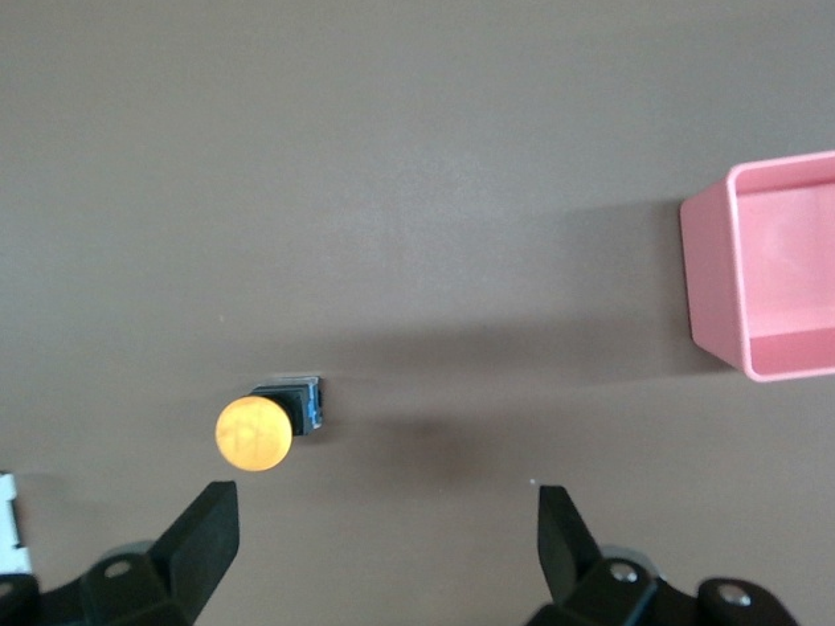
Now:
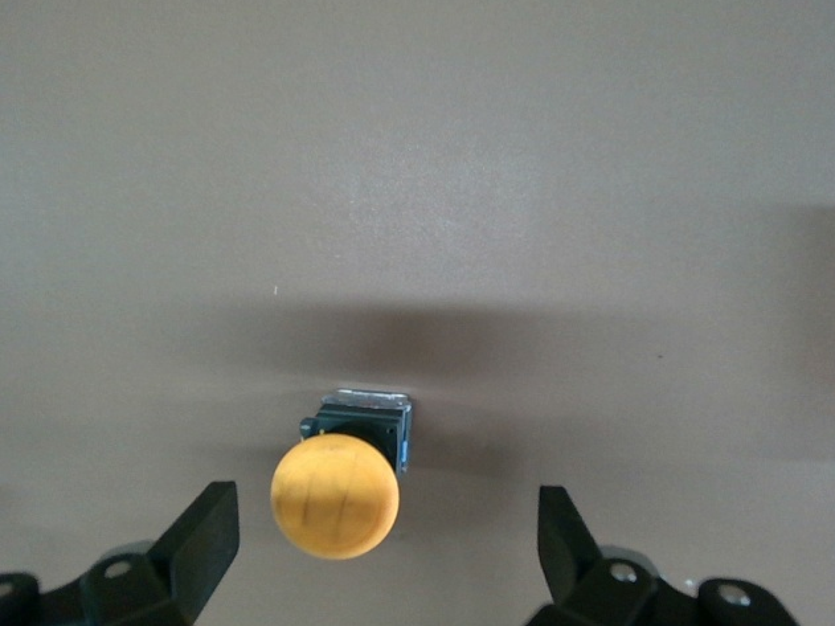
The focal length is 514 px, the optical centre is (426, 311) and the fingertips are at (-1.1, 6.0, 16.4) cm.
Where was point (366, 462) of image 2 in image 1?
[268, 410]
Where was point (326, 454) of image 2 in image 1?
[243, 407]
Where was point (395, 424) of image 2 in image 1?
[300, 392]
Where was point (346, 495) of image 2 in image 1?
[258, 430]
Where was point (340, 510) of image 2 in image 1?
[256, 439]
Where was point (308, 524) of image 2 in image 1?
[239, 450]
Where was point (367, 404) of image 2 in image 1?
[287, 383]
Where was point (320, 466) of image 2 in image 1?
[241, 414]
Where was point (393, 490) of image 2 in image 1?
[286, 424]
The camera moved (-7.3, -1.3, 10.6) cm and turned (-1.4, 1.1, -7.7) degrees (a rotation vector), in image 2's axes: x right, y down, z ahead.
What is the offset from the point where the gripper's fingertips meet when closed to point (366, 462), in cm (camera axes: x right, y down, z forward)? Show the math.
Same point in image 1: (268, 410)
Lens distortion: small
With the camera's turn undone = (268, 410) rotated by (1.4, -1.1, 7.7) degrees = (247, 375)
Parallax in x = 247 - 366 = -119 px
Pixels from centre = 247 - 426 = -179 px
Depth = (focal length * move right - pixels from centre * move ahead) / parallax = (514 * (-7.3) - (-179) * 10.6) / (-119) = (-3752.2 - (-1897.4)) / (-119) = -1854.8 / (-119) = 15.6 cm
Right of the camera = (x - centre x) * depth / focal length = (366 - 426) * 15.6 / 514 = -1.8 cm
Down from the camera = (y - centre y) * depth / focal length = (462 - 311) * 15.6 / 514 = 4.6 cm
From the fingertips = (right, down, depth) - fingertips = (-1.8, 4.6, 15.6) - (-1.1, 6.0, 16.4) = (-0.7, -1.4, -0.8) cm
Between the fingers? maybe
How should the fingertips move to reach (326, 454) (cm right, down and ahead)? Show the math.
Same point in image 1: (243, 407)
Lens distortion: small
With the camera's turn undone = (243, 407) rotated by (1.4, -1.1, 7.7) degrees = (222, 369)
Parallax in x = 222 - 326 = -104 px
Pixels from centre = 222 - 426 = -204 px
Depth = (focal length * move right - pixels from centre * move ahead) / parallax = (514 * (-7.3) - (-204) * 10.6) / (-104) = (-3752.2 - (-2162.4)) / (-104) = -1589.8 / (-104) = 15.3 cm
Right of the camera = (x - centre x) * depth / focal length = (326 - 426) * 15.3 / 514 = -3.0 cm
Down from the camera = (y - centre y) * depth / focal length = (454 - 311) * 15.3 / 514 = 4.3 cm
From the fingertips = (right, down, depth) - fingertips = (-3.0, 4.3, 15.3) - (-1.1, 6.0, 16.4) = (-1.9, -1.7, -1.1) cm
Between the fingers? no
